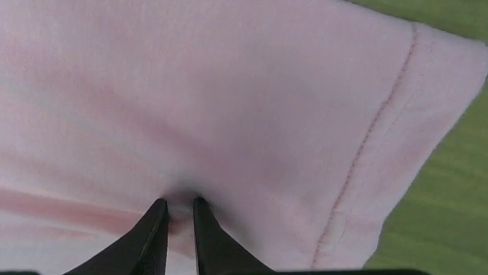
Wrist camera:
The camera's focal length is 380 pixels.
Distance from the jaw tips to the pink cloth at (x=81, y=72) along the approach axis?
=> 2.1 cm
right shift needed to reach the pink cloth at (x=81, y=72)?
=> Nope
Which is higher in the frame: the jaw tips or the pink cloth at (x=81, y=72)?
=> The pink cloth at (x=81, y=72)
